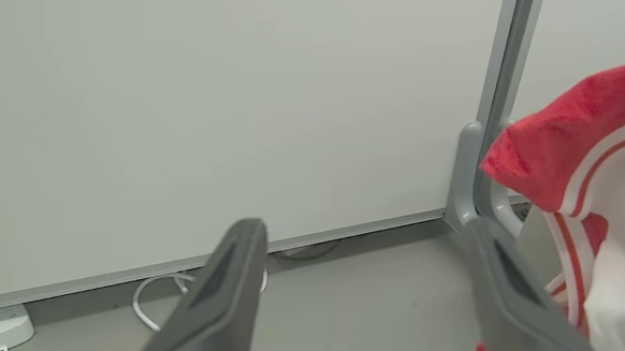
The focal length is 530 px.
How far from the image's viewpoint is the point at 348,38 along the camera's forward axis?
0.681m

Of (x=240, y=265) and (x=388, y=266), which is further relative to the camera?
(x=388, y=266)

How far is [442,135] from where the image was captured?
814 mm

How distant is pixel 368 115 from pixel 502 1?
251 mm

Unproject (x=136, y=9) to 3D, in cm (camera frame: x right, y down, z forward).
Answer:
(-18.2, -17.5, 58.6)

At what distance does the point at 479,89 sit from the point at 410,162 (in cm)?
15.5

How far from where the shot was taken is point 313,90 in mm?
699

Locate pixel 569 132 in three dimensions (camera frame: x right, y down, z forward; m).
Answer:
(0.096, -0.016, 0.186)

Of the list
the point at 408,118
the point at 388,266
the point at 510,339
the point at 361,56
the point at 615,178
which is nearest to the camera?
the point at 510,339

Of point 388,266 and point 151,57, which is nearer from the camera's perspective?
point 151,57

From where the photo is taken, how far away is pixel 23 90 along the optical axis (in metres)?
0.587

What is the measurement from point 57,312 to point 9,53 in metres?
0.380

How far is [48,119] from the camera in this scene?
2.005ft

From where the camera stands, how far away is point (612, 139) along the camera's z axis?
0.594 ft

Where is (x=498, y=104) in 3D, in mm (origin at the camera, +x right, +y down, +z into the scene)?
(303, -116, 825)

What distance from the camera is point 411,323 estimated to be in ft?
2.508

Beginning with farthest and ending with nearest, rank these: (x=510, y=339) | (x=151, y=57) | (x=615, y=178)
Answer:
(x=151, y=57), (x=615, y=178), (x=510, y=339)

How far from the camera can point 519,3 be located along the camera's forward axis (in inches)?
29.40

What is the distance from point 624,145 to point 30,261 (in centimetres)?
68.9

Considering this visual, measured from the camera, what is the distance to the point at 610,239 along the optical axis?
0.195 meters

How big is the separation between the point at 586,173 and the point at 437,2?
561 millimetres

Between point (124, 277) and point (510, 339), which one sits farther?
point (124, 277)

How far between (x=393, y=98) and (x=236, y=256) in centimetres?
67.7
